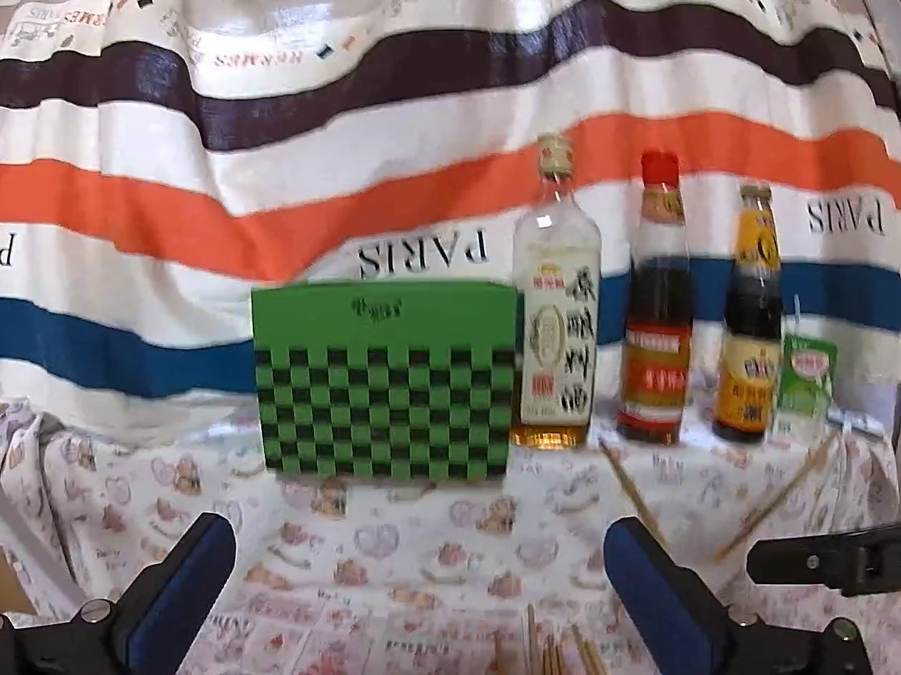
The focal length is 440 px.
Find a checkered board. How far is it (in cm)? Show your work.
Location: (380, 379)
Edge pixels: (256, 378), (513, 380)
Span in the image = √((513 - 256)² + (380 - 378)²) = 257 px
Actual span ≈ 17.1 cm
Distance from the camera = focal length × actual span / span in the image = 440 × 17.1 / 257 = 29.3 cm
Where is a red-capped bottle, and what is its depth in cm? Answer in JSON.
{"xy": [658, 322], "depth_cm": 31.8}
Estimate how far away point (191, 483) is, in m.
0.336
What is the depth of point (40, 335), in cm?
29.5
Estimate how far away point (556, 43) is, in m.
0.299
